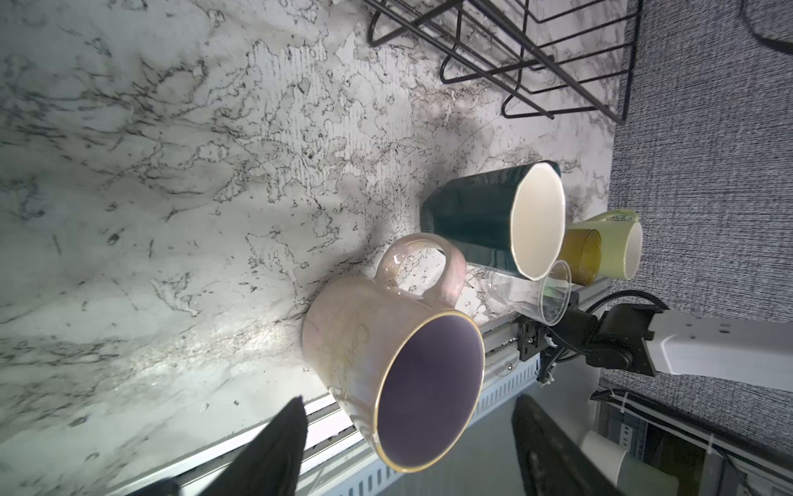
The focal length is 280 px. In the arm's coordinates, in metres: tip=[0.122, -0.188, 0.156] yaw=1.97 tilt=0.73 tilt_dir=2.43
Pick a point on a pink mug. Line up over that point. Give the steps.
Pink mug: at (395, 352)
Going straight down, the gripper lands at: (280, 299)
Offset right in the image ≈ 0.022 m
Offset up in the image ≈ -0.001 m
Image right, in the arm's axes = (cos(yaw), sin(yaw)) = (cos(1.97), sin(1.97)) = (-0.389, 0.921)
Image up, in the arm's axes = (-sin(yaw), cos(yaw)) = (-0.921, -0.389)
Move = offset right * image right + offset up * image up = 0.022 * (-0.389, 0.921) + (-0.001) * (-0.921, -0.389) = (-0.008, 0.021) m
Target = tip + move = (0.122, -0.188) + (-0.008, 0.021) = (0.114, -0.167) m
Distance to move = sqrt((-0.008)^2 + 0.021^2) = 0.022 m
Lined up already (within 0.02 m)? 0.022 >= 0.02, so no
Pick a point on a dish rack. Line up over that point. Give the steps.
Dish rack: at (483, 33)
Going straight down, the gripper lands at: (280, 299)
Offset right in the image ≈ 0.231 m
Offset up in the image ≈ 0.243 m
Image right, in the arm's axes = (cos(yaw), sin(yaw)) = (cos(1.97), sin(1.97)) = (-0.389, 0.921)
Image up, in the arm's axes = (-sin(yaw), cos(yaw)) = (-0.921, -0.389)
Move = offset right * image right + offset up * image up = 0.231 * (-0.389, 0.921) + 0.243 * (-0.921, -0.389) = (-0.314, 0.118) m
Target = tip + move = (0.122, -0.188) + (-0.314, 0.118) = (-0.192, -0.070) m
Distance to move = sqrt((-0.314)^2 + 0.118^2) = 0.335 m
Lined up already (within 0.02 m)? 0.335 >= 0.02, so no
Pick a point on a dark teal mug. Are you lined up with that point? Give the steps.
Dark teal mug: at (497, 212)
Going straight down, the gripper lands at: (280, 299)
Offset right in the image ≈ 0.123 m
Offset up in the image ≈ 0.061 m
Image right, in the arm's axes = (cos(yaw), sin(yaw)) = (cos(1.97), sin(1.97)) = (-0.389, 0.921)
Image up, in the arm's axes = (-sin(yaw), cos(yaw)) = (-0.921, -0.389)
Move = offset right * image right + offset up * image up = 0.123 * (-0.389, 0.921) + 0.061 * (-0.921, -0.389) = (-0.104, 0.090) m
Target = tip + move = (0.122, -0.188) + (-0.104, 0.090) = (0.018, -0.098) m
Distance to move = sqrt((-0.104)^2 + 0.090^2) = 0.138 m
Lined up (within 0.02 m)? 0.138 >= 0.02, so no
